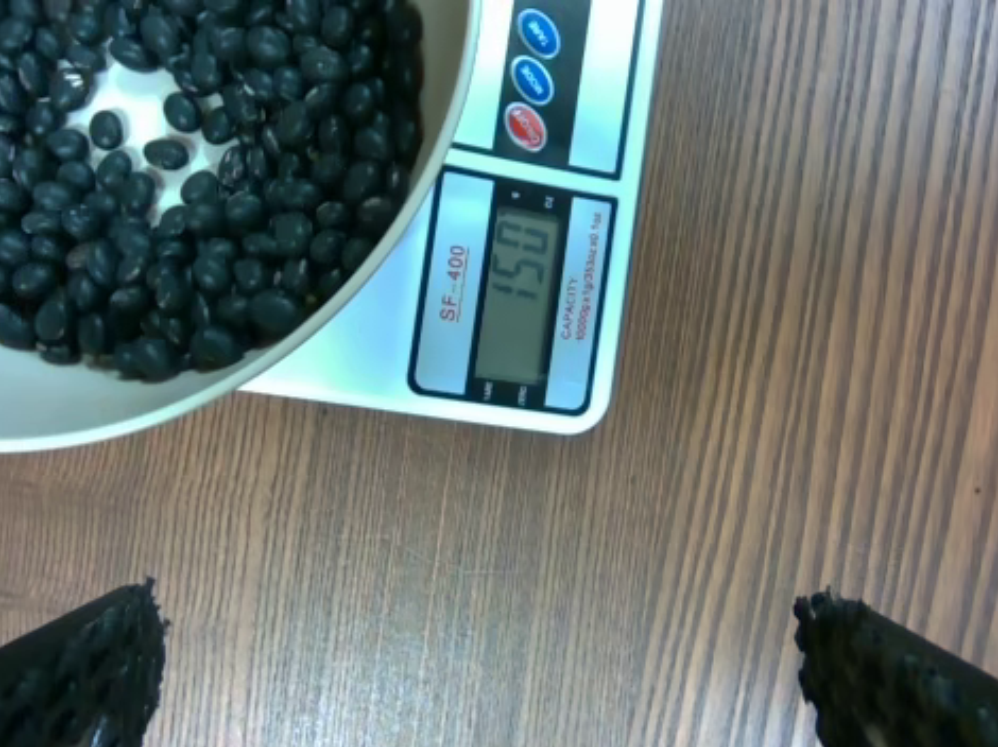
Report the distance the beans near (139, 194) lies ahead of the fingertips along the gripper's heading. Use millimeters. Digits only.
104

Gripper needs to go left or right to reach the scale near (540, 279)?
right

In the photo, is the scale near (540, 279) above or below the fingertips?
above

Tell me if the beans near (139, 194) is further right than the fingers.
nope

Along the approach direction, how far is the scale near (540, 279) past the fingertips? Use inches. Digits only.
5.0

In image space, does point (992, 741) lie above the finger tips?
nope

